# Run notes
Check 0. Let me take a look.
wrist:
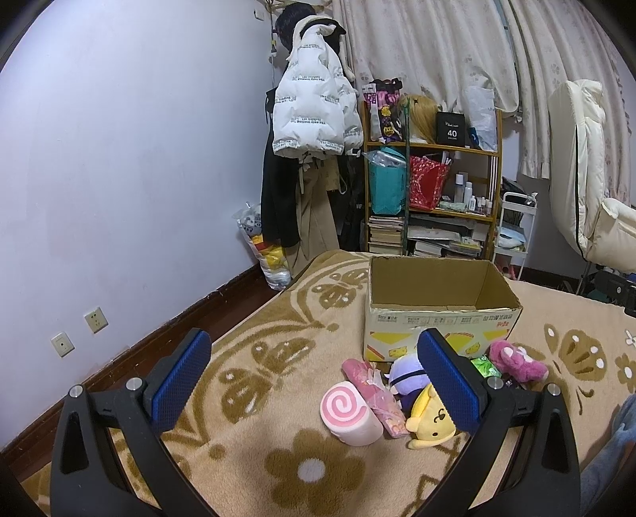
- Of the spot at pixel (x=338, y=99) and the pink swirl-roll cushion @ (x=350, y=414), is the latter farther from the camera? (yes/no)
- No
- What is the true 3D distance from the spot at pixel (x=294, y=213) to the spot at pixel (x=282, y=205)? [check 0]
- About 8.7 centimeters
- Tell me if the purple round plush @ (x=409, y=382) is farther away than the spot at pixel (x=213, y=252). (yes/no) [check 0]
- No
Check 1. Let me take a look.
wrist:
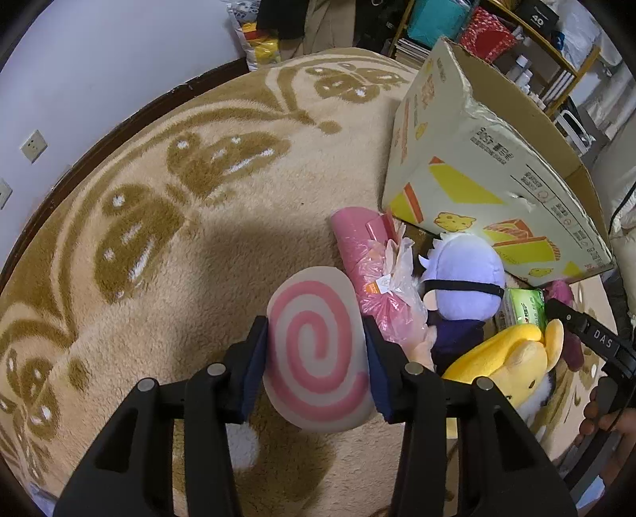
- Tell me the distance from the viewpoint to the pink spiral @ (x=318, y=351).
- About 9.2 centimeters
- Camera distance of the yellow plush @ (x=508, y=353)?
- About 9.7 centimeters
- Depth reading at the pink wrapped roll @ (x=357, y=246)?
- About 13.0 centimeters
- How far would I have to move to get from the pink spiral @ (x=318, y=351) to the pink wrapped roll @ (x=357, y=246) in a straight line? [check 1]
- About 6.1 centimeters
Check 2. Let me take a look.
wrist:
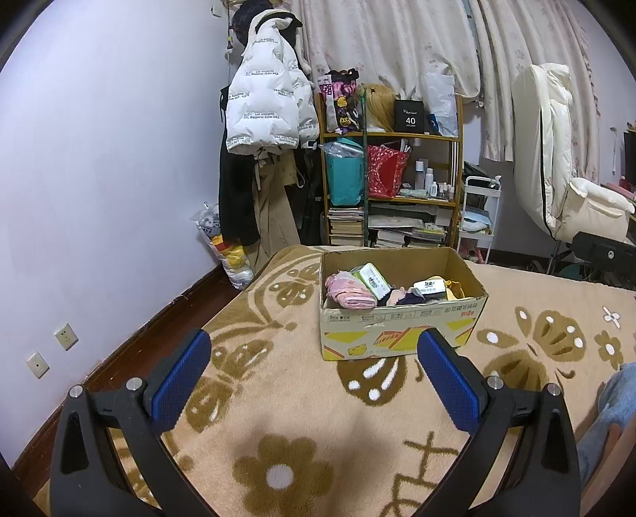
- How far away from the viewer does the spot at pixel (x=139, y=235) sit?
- About 88.2 centimeters
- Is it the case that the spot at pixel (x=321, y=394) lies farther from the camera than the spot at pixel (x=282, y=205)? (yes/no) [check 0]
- No
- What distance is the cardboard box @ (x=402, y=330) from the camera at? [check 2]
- About 31.1 centimeters
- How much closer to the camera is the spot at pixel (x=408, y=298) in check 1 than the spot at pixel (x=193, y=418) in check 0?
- 14.9 centimeters
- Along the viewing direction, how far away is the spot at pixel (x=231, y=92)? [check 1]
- About 22.7 centimeters
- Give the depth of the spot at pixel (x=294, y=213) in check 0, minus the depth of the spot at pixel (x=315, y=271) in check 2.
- 58.1 centimeters
